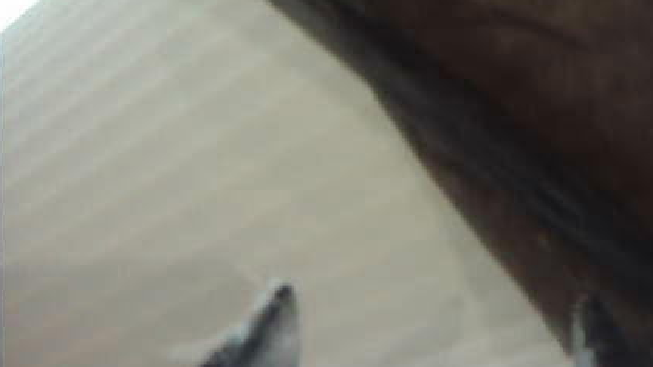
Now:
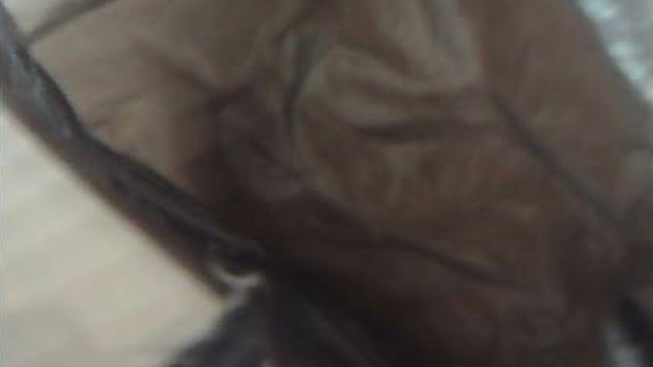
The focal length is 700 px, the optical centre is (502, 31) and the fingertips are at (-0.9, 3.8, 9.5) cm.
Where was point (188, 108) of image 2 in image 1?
out of view
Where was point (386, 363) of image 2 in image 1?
[497, 132]
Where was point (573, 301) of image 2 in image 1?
out of view
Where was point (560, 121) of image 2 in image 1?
out of view
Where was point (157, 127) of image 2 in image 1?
out of view
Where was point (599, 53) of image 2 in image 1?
out of view
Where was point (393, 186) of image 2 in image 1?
out of view
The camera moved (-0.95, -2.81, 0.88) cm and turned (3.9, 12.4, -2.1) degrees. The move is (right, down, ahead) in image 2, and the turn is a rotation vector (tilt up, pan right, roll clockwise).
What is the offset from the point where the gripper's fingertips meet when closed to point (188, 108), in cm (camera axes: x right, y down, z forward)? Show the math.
Match in image 1: out of view, so can't triangulate
Depth ≈ 11.7 cm
Right of the camera = (x - centre x) * depth / focal length = (188 - 502) * 11.7 / 700 = -5.2 cm
Down from the camera = (y - centre y) * depth / focal length = (108 - 31) * 11.7 / 700 = 1.3 cm
Offset = (right, down, depth) - fingertips = (-5.2, 1.3, 11.7) - (-0.9, 3.8, 9.5) = (-4.3, -2.5, 2.2) cm
Between the fingers? no
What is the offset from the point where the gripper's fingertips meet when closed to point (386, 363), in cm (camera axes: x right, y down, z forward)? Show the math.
Match in image 1: (497, 132)
Lens distortion: small
Corrected for the turn = (497, 132) rotated by (-3.9, -12.4, 2.1) degrees = (337, 182)
Disparity in y = 182 - 363 = -181 px
Pixels from centre = 182 - 31 = 151 px
Depth = (focal length * move down - pixels from centre * move ahead) / disparity = (700 * (-2.81) - 151 * 0.88) / (-181) = (-1967 - 132.88) / (-181) = -2099.88 / (-181) = 11.6 cm
Right of the camera = (x - centre x) * depth / focal length = (386 - 502) * 11.6 / 700 = -1.9 cm
Down from the camera = (y - centre y) * depth / focal length = (363 - 31) * 11.6 / 700 = 5.5 cm
Offset = (right, down, depth) - fingertips = (-1.9, 5.5, 11.6) - (-0.9, 3.8, 9.5) = (-1.0, 1.7, 2.1) cm
Between the fingers? no
